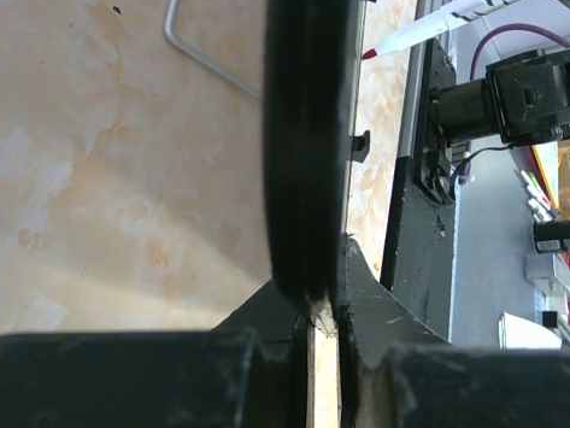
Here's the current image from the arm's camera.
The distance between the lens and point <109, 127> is 22.1 centimetres.
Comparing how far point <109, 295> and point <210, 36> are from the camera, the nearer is point <109, 295>.
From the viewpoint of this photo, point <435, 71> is 51.2 centimetres away.
